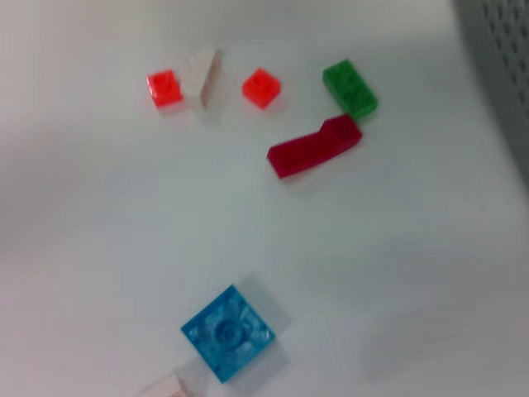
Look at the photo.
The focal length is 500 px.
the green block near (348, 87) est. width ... 0.7 in
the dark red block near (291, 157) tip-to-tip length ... 1.9 in
